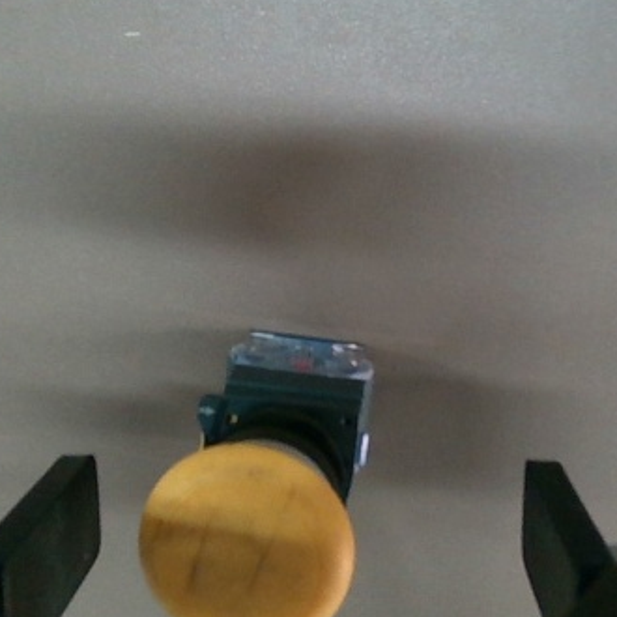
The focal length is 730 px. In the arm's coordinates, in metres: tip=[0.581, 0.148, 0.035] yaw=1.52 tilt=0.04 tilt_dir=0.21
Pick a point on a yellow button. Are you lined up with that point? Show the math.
Yellow button: pixel (245, 531)
Going straight down, the gripper lands at: (317, 479)
Error right in the picture: about -0.011 m
Error up in the picture: about 0.012 m (as if seen from straight overhead; perspective puts the point's pixel below the landing spot)
Picture right, in the arm's axes = (cos(yaw), sin(yaw)) = (cos(1.52), sin(1.52)) = (0.051, 0.999)
Picture up, in the arm's axes = (-sin(yaw), cos(yaw)) = (-0.999, 0.051)
Move = error right * picture right + error up * picture up = -0.011 * (0.051, 0.999) + 0.012 * (-0.999, 0.051) = (-0.013, -0.010) m
Goal = tip + move = (0.581, 0.148) + (-0.013, -0.010) = (0.568, 0.138) m
Distance to move = sqrt((-0.013)^2 + (-0.010)^2) = 0.016 m
Lined up (within 0.02 m)? 0.016 < 0.02, so yes
